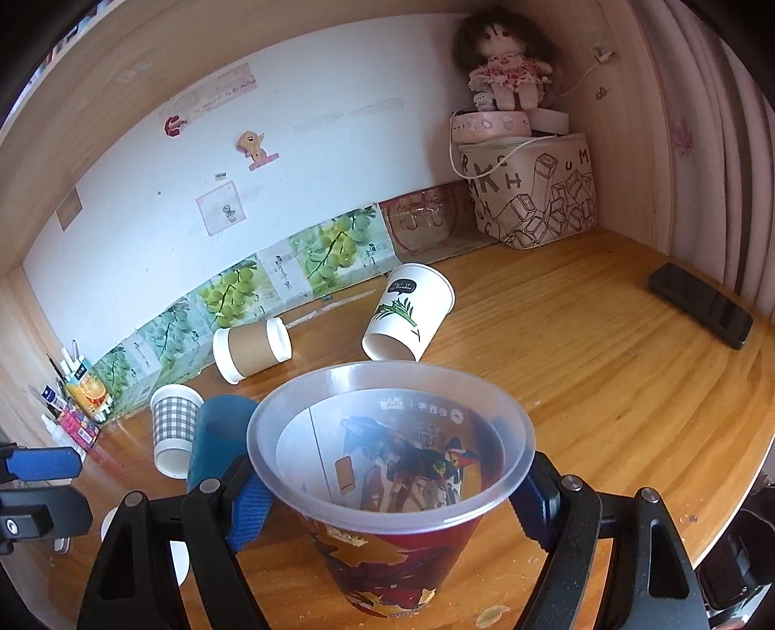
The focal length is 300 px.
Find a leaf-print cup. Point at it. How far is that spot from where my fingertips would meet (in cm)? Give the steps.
Where the fingertips would meet: at (394, 424), depth ≈ 12.9 cm
Leaf-print cup: at (418, 298), depth ≈ 26.2 cm
Ahead = object depth - fingertip depth = 26.2 - 12.9 = 13.3 cm
Right of the fingertips ≈ 2.2 cm
Down from the fingertips ≈ -7.5 cm
Total distance = √(ahead² + right² + down²) = √(13.3² + 2.2² + (-7.5)²) = 15.4 cm
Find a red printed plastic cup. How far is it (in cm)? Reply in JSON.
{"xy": [391, 458], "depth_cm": 11.1}
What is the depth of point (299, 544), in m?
0.165
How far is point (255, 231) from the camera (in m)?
0.420
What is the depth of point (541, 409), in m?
0.198
